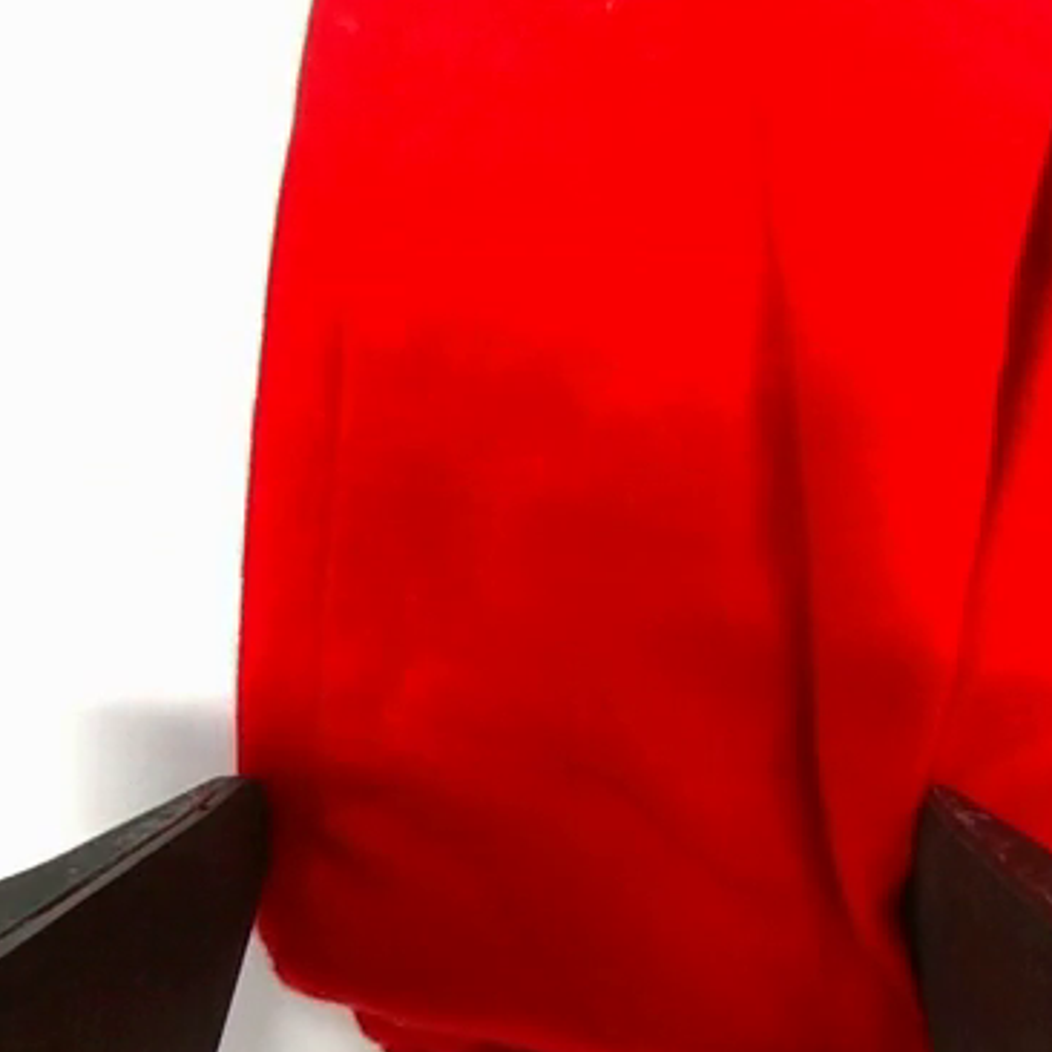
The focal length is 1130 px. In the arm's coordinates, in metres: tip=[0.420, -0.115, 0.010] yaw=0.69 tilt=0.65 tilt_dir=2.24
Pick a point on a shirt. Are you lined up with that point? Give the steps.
Shirt: pixel (668, 613)
Spot straight below the gripper: (572, 807)
Offset right in the picture ≈ 0.012 m
Offset up in the picture ≈ 0.027 m
Picture right, in the arm's axes = (cos(yaw), sin(yaw)) = (cos(0.69), sin(0.69)) = (0.771, 0.637)
Picture up, in the arm's axes = (-sin(yaw), cos(yaw)) = (-0.637, 0.771)
Move = offset right × picture right + offset up × picture up = 0.012 × (0.771, 0.637) + 0.027 × (-0.637, 0.771) = (-0.008, 0.028) m
Target = tip + move = (0.420, -0.115) + (-0.008, 0.028) = (0.412, -0.087) m
Distance to move = √((-0.008)² + 0.028²) = 0.029 m
Lined up (within 0.02 m)? 0.029 ≥ 0.02, so no
